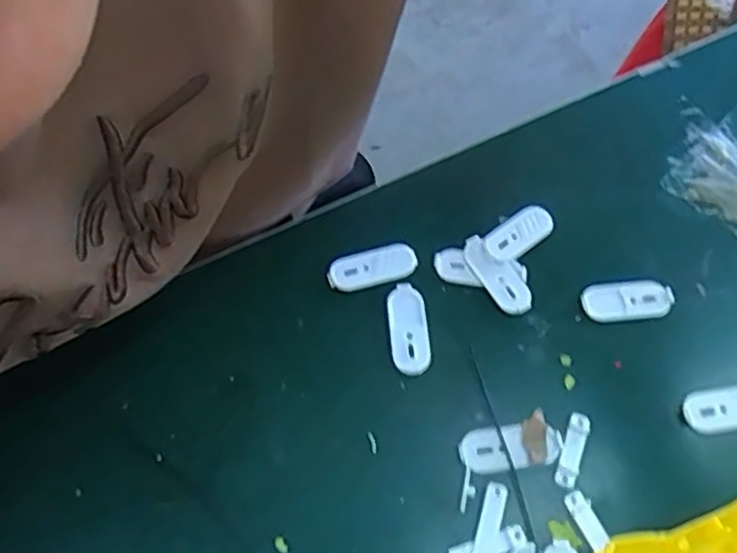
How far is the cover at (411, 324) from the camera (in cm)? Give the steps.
Endpoints: (403, 282), (414, 376)
Real span ≈ 5.1 cm
Span in the image = √((414 - 403)² + (376 - 282)²) = 95 px
Focal length ≈ 690 px
Depth = focal length · real span / span in the image = 690 · 5.1 / 95 = 37.0 cm
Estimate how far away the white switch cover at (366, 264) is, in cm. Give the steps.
Endpoints: (327, 280), (416, 256)
Real span ≈ 5.2 cm
Span in the image = √((416 - 327)² + (280 - 256)²) = 92 px
Depth = focal length · real span / span in the image = 690 · 5.2 / 92 = 39.0 cm
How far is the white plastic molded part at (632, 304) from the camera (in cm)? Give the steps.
Endpoints: (581, 304), (674, 296)
Real span ≈ 5.2 cm
Span in the image = √((674 - 581)² + (304 - 296)²) = 93 px
Depth = focal length · real span / span in the image = 690 · 5.2 / 93 = 38.6 cm
